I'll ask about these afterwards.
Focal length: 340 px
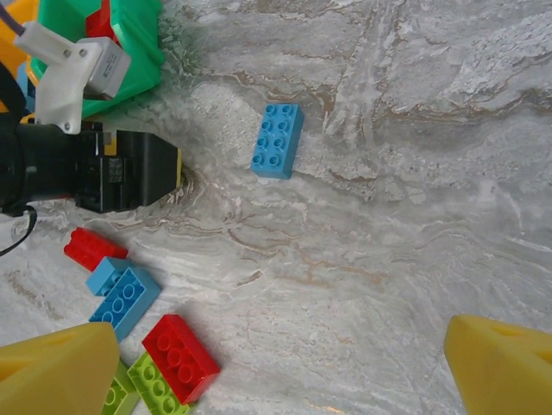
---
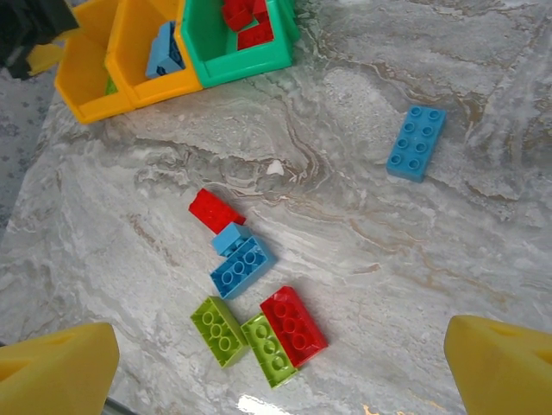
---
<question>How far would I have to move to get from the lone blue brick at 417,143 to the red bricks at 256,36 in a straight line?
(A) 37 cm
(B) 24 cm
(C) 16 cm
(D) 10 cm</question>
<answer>B</answer>
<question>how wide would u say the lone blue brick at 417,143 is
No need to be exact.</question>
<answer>3 cm</answer>
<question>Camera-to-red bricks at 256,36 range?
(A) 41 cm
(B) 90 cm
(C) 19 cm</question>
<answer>A</answer>
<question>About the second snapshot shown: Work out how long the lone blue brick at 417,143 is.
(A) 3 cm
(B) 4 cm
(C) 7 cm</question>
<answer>C</answer>
